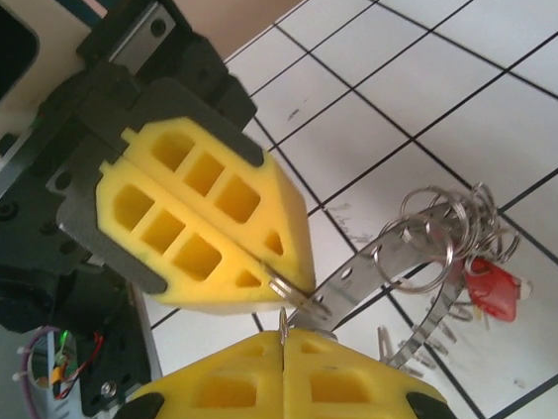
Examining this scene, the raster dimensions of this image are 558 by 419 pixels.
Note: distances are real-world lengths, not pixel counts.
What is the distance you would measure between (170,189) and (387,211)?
0.815 feet

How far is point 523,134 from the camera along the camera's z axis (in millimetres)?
305

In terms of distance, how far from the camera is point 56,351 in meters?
0.407

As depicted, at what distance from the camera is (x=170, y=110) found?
109 millimetres

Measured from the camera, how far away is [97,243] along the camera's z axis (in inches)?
4.16

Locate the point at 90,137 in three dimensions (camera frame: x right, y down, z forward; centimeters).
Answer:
(-5.5, -2.1, 11.3)

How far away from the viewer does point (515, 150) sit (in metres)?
0.302

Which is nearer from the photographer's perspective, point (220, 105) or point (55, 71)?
point (55, 71)

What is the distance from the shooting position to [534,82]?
1.062ft

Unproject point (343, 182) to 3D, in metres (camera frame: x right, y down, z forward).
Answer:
(0.059, -0.024, 0.357)

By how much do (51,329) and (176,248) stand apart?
411 mm

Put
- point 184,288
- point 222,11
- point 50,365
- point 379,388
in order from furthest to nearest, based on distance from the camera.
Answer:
point 222,11 > point 50,365 > point 184,288 > point 379,388

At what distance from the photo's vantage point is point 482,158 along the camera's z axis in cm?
31.1

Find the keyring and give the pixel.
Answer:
(384, 258)

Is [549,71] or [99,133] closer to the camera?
[99,133]

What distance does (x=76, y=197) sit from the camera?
0.108 m

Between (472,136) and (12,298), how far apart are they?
0.383 meters

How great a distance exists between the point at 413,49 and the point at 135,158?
0.378m

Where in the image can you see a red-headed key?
(493, 287)
